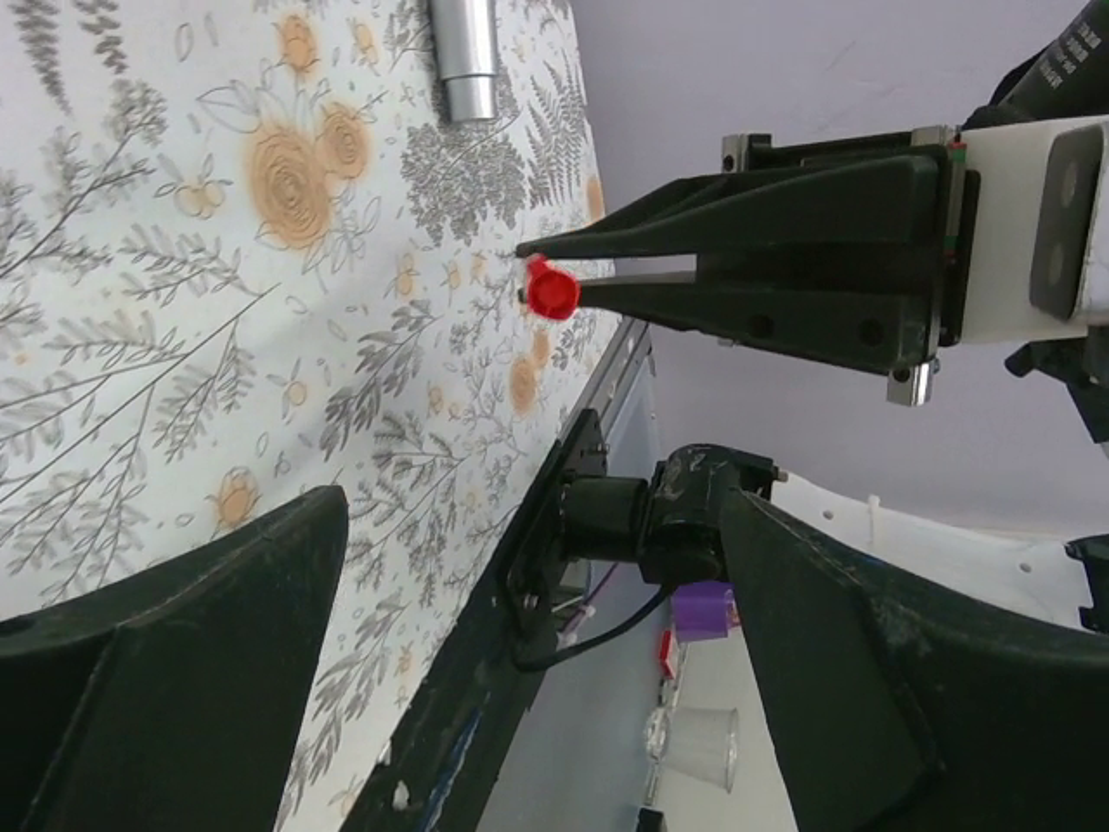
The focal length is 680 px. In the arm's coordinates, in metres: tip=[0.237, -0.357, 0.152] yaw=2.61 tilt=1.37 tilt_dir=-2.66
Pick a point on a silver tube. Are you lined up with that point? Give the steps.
Silver tube: pixel (460, 26)
Where the gripper would land if lowered straight down: (125, 499)
Error right in the image ≈ 0.131 m
Error up in the image ≈ 0.228 m
Image right, in the arm's axes = (cos(yaw), sin(yaw)) = (cos(2.61), sin(2.61)) = (-0.862, 0.507)
Image up, in the arm's axes = (-sin(yaw), cos(yaw)) = (-0.507, -0.862)
Move = error right × image right + error up × image up = 0.131 × (-0.862, 0.507) + 0.228 × (-0.507, -0.862) = (-0.229, -0.130) m
Goal = tip + move = (0.237, -0.357) + (-0.229, -0.130) = (0.008, -0.487) m
Distance to move = √((-0.229)² + (-0.130)²) = 0.263 m
Lined up (within 0.02 m)? 0.263 ≥ 0.02, so no
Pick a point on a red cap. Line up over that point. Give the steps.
Red cap: pixel (551, 290)
Where the gripper would land if lowered straight down: (125, 499)
Error right in the image ≈ 0.004 m
Error up in the image ≈ 0.049 m
Image right, in the arm's axes = (cos(yaw), sin(yaw)) = (cos(2.61), sin(2.61)) = (-0.862, 0.507)
Image up, in the arm's axes = (-sin(yaw), cos(yaw)) = (-0.507, -0.862)
Move = error right × image right + error up × image up = 0.004 × (-0.862, 0.507) + 0.049 × (-0.507, -0.862) = (-0.028, -0.040) m
Goal = tip + move = (0.237, -0.357) + (-0.028, -0.040) = (0.209, -0.397) m
Distance to move = √((-0.028)² + (-0.040)²) = 0.049 m
Lined up before the move (within 0.02 m)? 0.049 ≥ 0.02, so no
